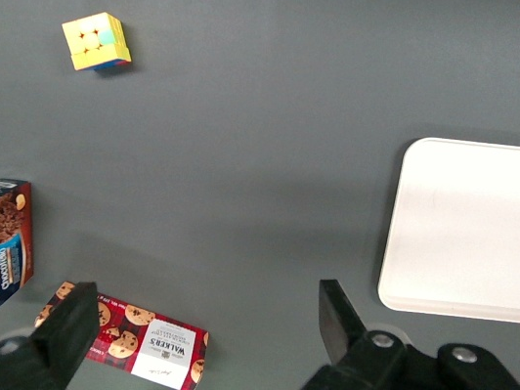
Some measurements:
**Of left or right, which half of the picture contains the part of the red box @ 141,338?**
Left

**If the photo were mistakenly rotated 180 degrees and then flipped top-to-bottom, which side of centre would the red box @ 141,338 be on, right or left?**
Right

